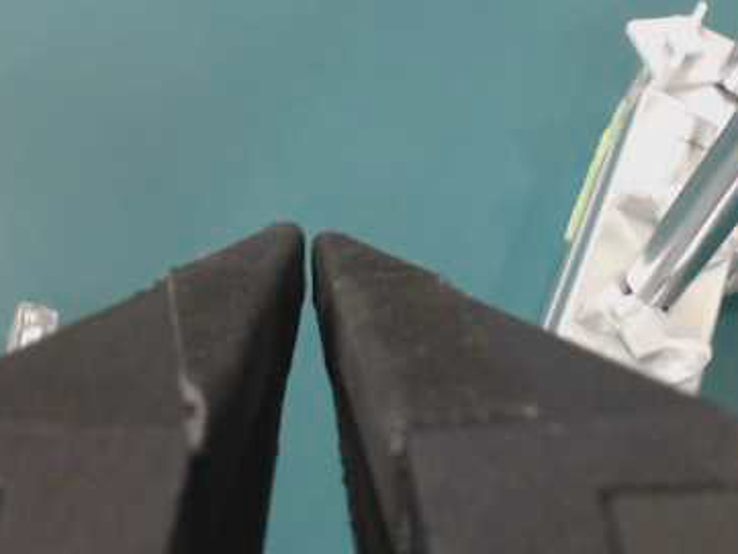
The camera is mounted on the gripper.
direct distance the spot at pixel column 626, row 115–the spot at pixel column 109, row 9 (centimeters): 12.8
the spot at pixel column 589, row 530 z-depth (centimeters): 7.8
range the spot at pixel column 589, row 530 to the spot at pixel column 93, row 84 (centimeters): 25.0
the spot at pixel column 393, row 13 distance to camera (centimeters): 34.8
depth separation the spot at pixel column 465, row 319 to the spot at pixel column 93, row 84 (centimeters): 19.8
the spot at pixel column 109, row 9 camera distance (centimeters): 32.4
